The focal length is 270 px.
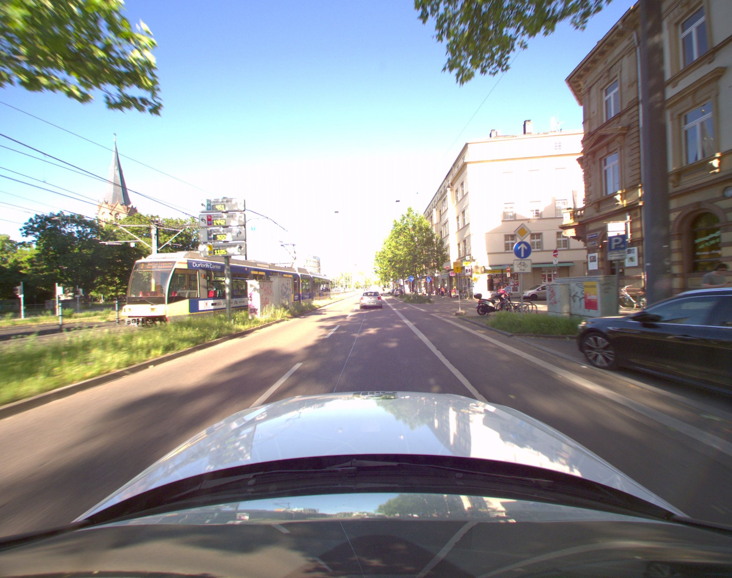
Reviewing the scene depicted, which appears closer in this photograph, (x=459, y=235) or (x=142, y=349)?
(x=142, y=349)

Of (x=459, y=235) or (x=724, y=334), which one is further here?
(x=459, y=235)

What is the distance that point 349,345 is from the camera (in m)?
7.37

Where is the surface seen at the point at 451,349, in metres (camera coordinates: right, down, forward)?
(1.96, 1.48, 6.65)

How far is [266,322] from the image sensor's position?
456 inches

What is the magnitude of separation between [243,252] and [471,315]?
1131 cm

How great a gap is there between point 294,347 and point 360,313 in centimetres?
1040

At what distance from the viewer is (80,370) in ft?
14.7

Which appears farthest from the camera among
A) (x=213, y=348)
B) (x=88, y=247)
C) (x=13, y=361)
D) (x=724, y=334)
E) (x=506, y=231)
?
(x=88, y=247)

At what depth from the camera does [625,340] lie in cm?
442

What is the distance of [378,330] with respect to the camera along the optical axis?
32.6ft

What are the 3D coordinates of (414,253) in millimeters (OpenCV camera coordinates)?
(4785, -3731, 30207)

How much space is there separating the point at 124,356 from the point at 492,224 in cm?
3133

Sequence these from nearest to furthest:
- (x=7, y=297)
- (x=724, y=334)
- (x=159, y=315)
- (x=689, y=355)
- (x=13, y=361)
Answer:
1. (x=724, y=334)
2. (x=689, y=355)
3. (x=13, y=361)
4. (x=159, y=315)
5. (x=7, y=297)

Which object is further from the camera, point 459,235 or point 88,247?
point 88,247

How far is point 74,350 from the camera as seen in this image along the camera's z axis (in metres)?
5.52

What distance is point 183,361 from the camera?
230 inches

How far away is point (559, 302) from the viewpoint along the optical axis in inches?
363

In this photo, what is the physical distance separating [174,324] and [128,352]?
12.1ft

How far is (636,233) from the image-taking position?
41.8 feet

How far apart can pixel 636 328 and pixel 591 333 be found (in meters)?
0.95

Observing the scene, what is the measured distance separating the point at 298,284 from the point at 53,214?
43.3 meters

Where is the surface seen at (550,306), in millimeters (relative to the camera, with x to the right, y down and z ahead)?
(6366, 655, 9734)
